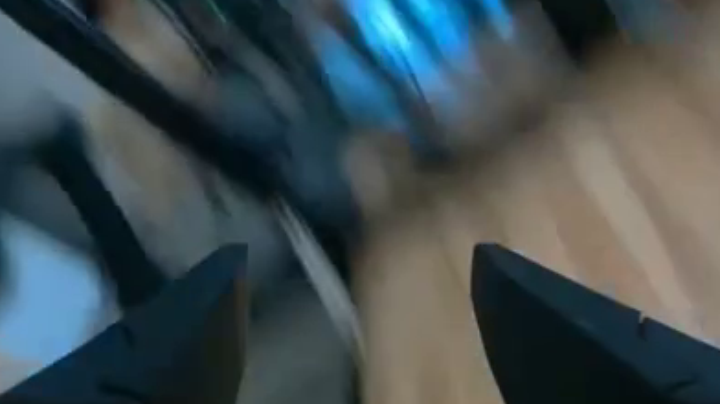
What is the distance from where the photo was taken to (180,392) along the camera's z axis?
6.5 centimetres

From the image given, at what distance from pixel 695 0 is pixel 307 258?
440mm

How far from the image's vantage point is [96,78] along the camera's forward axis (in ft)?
1.861

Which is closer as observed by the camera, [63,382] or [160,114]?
[63,382]

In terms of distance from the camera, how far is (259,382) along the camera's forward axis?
680 mm

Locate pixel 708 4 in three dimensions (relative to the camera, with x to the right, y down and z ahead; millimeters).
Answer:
(287, -164, 503)

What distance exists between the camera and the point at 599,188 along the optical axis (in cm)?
48.6

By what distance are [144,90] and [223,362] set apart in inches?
21.78

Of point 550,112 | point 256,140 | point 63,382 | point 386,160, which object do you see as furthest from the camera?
point 386,160

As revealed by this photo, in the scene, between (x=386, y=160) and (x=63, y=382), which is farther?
(x=386, y=160)

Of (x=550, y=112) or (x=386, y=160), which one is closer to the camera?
(x=550, y=112)

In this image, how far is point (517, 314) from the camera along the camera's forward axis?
0.092 m

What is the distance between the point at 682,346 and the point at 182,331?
2.27 inches

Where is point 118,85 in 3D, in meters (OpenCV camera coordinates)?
(-0.241, -0.116, 0.575)

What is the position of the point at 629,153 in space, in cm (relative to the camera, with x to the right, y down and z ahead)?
(21.0, -3.9, 48.3)

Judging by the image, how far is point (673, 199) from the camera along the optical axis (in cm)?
43.5

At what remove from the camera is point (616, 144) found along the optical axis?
0.496m

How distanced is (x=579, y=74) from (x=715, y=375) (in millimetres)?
547

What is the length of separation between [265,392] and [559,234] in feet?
1.192

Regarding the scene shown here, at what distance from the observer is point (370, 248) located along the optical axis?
2.170 feet

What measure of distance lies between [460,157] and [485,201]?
77 millimetres

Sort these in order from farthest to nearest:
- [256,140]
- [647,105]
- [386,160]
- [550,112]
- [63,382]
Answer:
[386,160] → [256,140] → [550,112] → [647,105] → [63,382]

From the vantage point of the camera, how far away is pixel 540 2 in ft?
1.876
